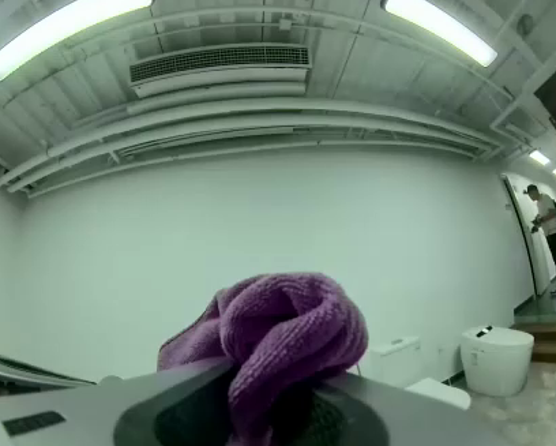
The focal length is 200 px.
Depth to point (423, 283), please. [feet] Just the number.
5.6
cloth visible? (yes/no)
Yes
